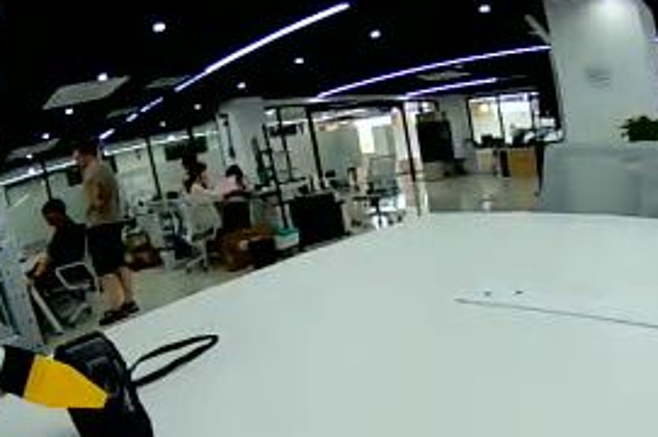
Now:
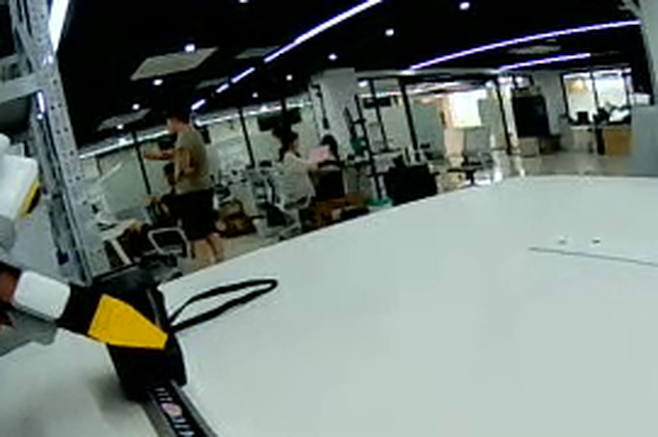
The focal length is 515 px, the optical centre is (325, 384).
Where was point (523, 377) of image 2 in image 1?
[475, 436]
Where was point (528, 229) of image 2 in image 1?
[452, 276]
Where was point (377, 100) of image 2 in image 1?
[283, 128]
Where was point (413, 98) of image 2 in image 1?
[319, 125]
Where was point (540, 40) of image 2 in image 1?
[448, 66]
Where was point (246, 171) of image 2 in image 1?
[153, 202]
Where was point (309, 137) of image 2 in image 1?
[216, 167]
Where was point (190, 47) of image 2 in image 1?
[103, 76]
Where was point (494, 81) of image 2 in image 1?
[400, 107]
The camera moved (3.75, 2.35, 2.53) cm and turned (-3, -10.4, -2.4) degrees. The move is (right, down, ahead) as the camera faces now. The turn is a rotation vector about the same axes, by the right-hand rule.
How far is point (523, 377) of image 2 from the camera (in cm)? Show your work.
In image 1: (475, 436)
Lens distortion: too large to triangulate
Depth by eye ≈ 24.3 cm
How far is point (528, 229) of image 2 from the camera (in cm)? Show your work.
In image 1: (452, 276)
Lens distortion: too large to triangulate
Depth by eye ≈ 54.1 cm
